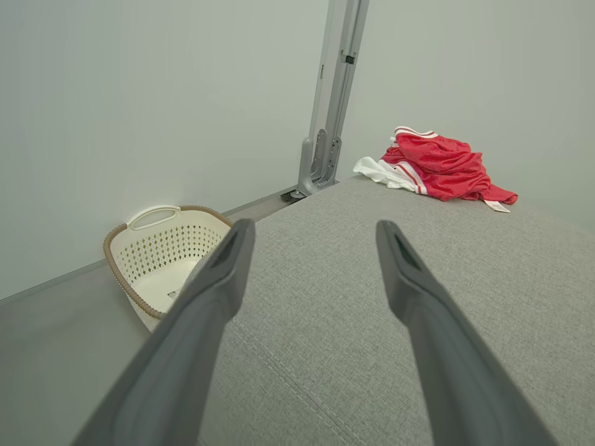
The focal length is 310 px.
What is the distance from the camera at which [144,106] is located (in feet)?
1.782

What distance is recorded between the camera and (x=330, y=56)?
33.25 inches

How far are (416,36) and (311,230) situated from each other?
698 millimetres

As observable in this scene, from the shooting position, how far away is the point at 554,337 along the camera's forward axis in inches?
9.90

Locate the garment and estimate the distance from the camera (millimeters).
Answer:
(442, 166), 440 millimeters

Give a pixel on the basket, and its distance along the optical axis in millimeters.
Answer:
(165, 254), 694 millimeters

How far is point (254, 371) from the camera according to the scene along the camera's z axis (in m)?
0.245

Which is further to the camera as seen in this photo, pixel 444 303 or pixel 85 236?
pixel 85 236

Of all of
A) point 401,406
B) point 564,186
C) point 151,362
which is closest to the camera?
point 151,362

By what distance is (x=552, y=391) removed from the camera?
0.215 m

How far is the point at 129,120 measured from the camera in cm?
53.5

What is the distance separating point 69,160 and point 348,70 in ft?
2.505

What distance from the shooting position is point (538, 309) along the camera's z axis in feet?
0.902

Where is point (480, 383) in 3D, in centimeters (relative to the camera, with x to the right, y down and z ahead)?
(3.5, 3.1, 5.7)

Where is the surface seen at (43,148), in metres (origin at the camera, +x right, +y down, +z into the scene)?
(-0.399, -0.117, 0.462)

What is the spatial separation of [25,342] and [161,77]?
1.693 feet

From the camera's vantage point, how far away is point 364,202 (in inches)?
16.61

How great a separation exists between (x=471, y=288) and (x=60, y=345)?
0.627 metres

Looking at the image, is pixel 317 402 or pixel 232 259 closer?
pixel 232 259
